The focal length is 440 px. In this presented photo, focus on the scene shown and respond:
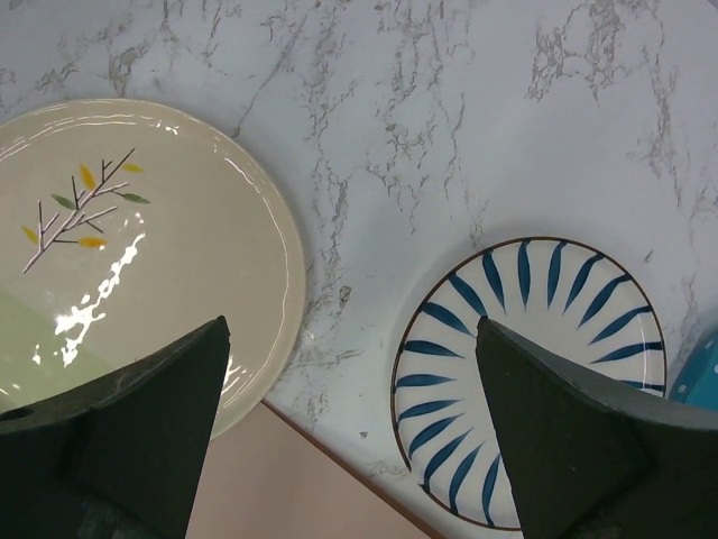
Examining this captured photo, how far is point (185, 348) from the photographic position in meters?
0.116

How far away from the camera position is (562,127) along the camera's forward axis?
304 millimetres

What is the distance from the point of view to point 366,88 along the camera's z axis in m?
0.279

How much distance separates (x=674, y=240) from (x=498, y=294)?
0.151 meters

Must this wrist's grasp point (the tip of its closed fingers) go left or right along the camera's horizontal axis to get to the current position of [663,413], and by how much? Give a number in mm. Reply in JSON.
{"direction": "right", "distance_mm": 53}

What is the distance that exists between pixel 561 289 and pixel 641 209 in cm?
8.9

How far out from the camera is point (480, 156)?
0.970 feet

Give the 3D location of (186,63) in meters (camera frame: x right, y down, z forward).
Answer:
(-0.102, -0.124, 0.260)

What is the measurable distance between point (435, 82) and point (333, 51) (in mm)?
69

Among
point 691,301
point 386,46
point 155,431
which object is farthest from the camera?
point 691,301

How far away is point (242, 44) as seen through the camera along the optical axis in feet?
0.869

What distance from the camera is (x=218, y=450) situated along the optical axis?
278mm

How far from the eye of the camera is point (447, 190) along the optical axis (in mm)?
293

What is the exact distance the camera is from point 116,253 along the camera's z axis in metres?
0.259

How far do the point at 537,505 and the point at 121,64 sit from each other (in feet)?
0.966

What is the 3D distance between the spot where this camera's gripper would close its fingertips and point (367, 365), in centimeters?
15.1

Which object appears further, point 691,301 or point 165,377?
point 691,301

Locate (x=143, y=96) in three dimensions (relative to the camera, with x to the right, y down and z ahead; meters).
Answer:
(-0.127, -0.104, 0.259)

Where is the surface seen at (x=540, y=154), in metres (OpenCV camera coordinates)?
(0.127, -0.080, 0.303)

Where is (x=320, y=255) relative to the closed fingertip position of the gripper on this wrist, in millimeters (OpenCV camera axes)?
(-22, -30, 134)

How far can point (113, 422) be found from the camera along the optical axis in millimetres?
79

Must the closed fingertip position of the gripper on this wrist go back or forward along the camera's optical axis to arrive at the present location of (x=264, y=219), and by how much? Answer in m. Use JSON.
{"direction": "forward", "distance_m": 0.125}

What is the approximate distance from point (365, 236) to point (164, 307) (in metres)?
0.132

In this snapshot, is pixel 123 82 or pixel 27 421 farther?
pixel 123 82

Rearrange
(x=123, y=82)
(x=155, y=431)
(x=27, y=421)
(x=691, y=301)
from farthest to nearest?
(x=691, y=301) > (x=123, y=82) > (x=155, y=431) > (x=27, y=421)

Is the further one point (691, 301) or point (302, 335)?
point (691, 301)

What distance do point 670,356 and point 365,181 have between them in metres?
0.271
